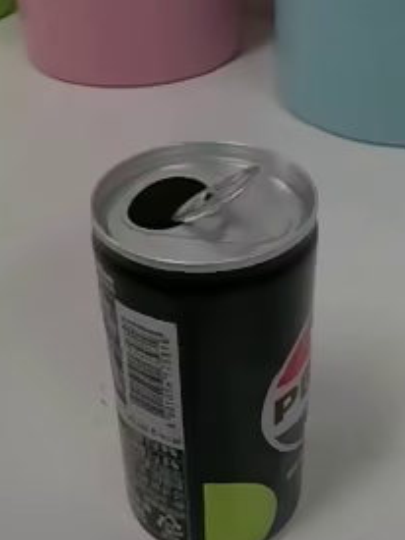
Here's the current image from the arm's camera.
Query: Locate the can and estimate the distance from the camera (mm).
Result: (205, 352), 168 mm
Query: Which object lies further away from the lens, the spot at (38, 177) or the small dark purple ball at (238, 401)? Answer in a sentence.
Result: I'd need a view that shows the small dark purple ball, and this one doesn't.
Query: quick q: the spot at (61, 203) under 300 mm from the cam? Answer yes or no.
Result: no
